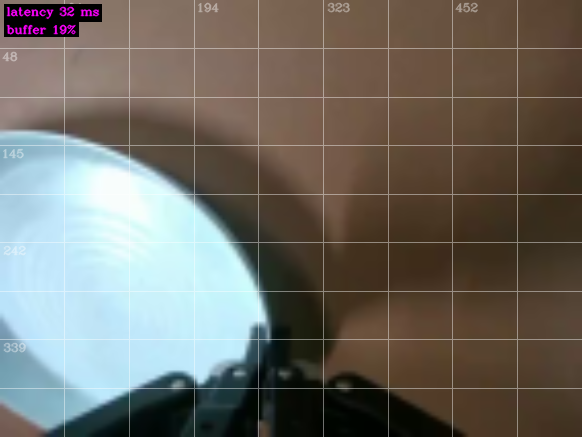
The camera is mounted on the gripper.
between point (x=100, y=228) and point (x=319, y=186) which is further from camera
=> Between point (x=100, y=228) and point (x=319, y=186), the one lying at greater depth is point (x=100, y=228).
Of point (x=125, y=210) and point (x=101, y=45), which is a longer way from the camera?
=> Between point (x=125, y=210) and point (x=101, y=45), the greater distance from the camera belongs to point (x=125, y=210).
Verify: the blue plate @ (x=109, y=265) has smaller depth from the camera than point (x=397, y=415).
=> No
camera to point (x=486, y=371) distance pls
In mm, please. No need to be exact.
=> Point (x=486, y=371) lies at roughly 168 mm from the camera.
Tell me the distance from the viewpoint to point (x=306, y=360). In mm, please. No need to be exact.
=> Point (x=306, y=360) sits 179 mm from the camera.
